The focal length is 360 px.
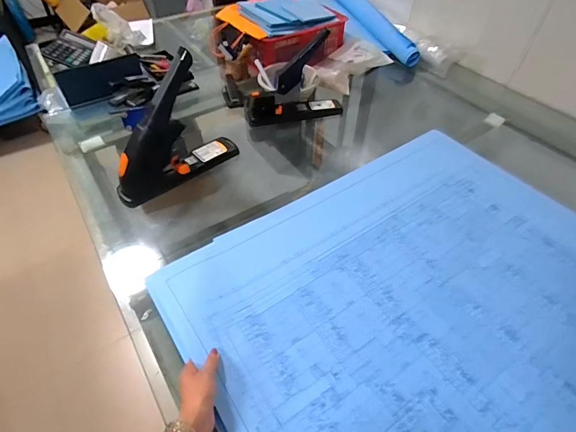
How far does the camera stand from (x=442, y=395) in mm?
584

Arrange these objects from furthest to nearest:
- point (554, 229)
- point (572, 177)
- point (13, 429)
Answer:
1. point (13, 429)
2. point (572, 177)
3. point (554, 229)

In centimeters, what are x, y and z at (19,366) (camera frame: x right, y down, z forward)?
(-117.8, 66.2, 156.8)

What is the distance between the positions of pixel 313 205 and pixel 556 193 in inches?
39.57

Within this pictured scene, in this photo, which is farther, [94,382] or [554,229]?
[94,382]

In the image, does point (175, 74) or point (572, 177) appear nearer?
point (175, 74)

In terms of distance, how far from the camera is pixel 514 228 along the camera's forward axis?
843mm

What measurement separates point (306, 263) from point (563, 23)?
112.9 centimetres

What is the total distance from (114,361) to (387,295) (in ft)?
4.216

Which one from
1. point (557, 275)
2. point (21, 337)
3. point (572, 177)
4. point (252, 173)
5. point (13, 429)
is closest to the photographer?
point (557, 275)

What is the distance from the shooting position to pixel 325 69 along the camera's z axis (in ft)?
4.026

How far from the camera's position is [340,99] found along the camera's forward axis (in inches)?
73.87

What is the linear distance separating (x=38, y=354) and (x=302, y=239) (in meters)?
1.492

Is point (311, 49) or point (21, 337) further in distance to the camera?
point (21, 337)

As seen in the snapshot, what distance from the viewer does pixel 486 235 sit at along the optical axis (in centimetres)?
82.8

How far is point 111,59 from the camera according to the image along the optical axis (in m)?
1.208

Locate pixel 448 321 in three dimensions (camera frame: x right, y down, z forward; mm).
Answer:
(301, 197, 670)

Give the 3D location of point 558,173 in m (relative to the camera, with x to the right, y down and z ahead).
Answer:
(0.964, -0.153, 1.272)

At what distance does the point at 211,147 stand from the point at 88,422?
3.997 ft

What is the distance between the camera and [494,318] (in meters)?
0.672

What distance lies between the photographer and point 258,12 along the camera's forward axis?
123.6cm

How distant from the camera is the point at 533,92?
1.243 metres

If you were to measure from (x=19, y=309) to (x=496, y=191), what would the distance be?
195.9 centimetres
